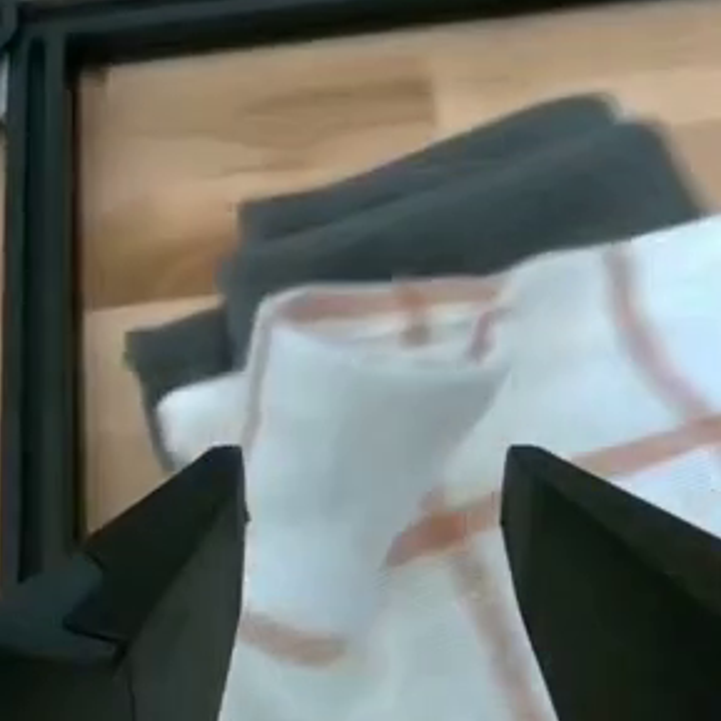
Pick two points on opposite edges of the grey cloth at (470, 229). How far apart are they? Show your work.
Physical size ≈ 13.6 cm
Edge pixels: (225, 307), (675, 164)
Size in pixels = √((675 − 225)² + (307 − 164)²) = 472 px
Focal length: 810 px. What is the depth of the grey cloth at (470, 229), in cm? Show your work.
Depth = focal length × physical size ÷ size in pixels = 810 × 13.6 ÷ 472 = 23.3 cm
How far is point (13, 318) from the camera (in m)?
0.25
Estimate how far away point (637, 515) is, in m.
0.08
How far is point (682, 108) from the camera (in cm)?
27.2
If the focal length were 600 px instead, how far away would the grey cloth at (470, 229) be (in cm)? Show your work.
Depth = focal length × physical size ÷ size in pixels = 600 × 13.6 ÷ 472 = 17.3 cm
